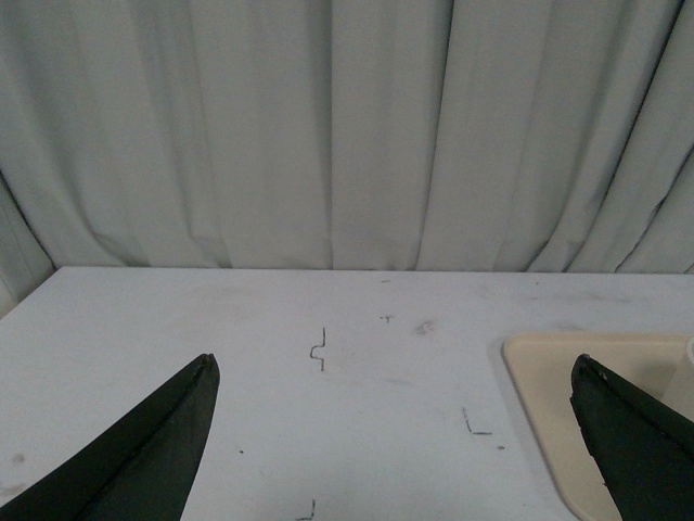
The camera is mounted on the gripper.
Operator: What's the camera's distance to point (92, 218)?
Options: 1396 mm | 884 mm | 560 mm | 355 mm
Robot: 560 mm
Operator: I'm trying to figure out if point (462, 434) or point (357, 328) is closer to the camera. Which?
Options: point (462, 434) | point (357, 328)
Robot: point (462, 434)
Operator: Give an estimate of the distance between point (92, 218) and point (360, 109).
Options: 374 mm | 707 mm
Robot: 374 mm
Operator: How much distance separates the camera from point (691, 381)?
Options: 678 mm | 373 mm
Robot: 373 mm
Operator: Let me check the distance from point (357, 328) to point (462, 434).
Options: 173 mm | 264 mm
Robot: 173 mm
